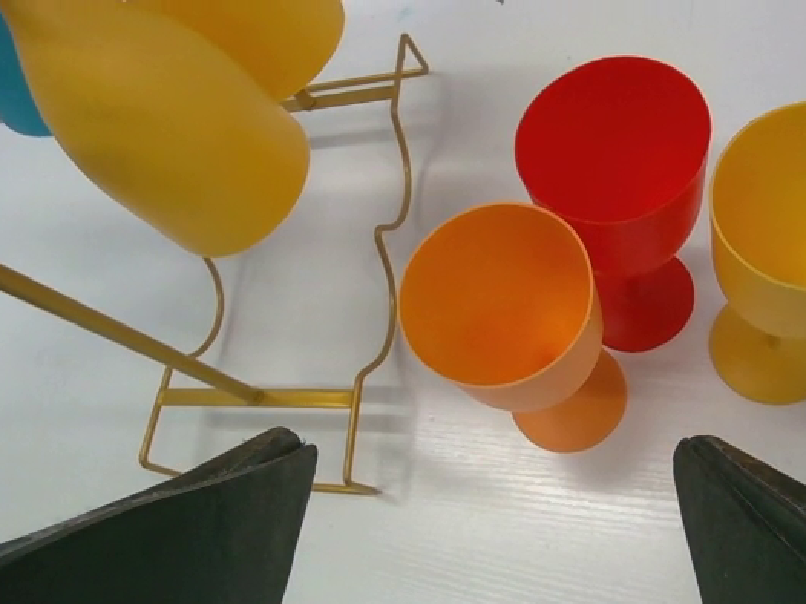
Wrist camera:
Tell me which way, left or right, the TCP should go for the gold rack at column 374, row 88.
It's left for the gold rack at column 374, row 88.
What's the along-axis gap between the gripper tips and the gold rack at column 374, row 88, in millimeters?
415 millimeters.
